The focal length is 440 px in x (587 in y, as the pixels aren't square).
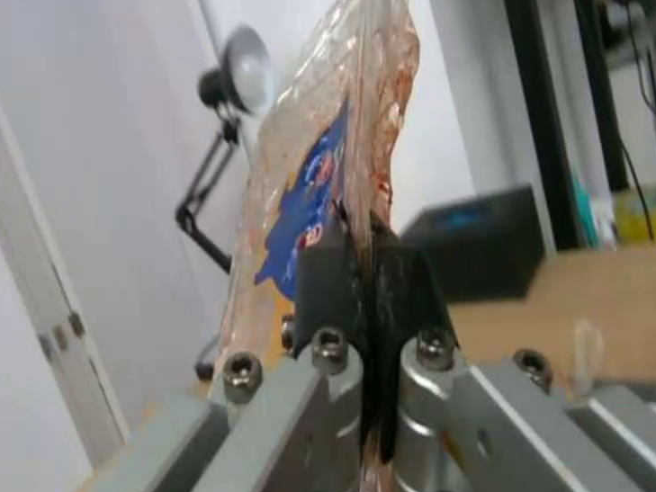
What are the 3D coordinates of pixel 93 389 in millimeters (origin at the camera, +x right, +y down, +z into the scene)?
(-531, 243, 977)

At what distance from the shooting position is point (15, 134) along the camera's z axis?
92.5 centimetres

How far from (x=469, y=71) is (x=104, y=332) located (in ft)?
3.014

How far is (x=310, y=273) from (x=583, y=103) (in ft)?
4.520

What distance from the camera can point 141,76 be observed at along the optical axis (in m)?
1.202

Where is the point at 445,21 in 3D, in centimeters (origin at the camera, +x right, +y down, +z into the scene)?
(20.1, -28.8, 74.7)

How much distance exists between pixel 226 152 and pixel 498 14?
1.934 ft

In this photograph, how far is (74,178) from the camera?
3.401 ft

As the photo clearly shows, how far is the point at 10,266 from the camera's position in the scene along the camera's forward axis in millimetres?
869

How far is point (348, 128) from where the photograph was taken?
0.147 meters

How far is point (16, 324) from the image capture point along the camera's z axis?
0.896 meters

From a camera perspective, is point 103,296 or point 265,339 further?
point 103,296

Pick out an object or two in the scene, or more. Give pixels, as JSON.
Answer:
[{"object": "clear clamshell tray", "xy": [328, 156]}]

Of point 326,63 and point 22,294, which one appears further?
point 22,294

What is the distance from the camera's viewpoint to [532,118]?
0.797m

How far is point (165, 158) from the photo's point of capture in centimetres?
125.7

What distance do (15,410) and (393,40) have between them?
3.686 feet

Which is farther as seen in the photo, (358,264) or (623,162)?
(623,162)
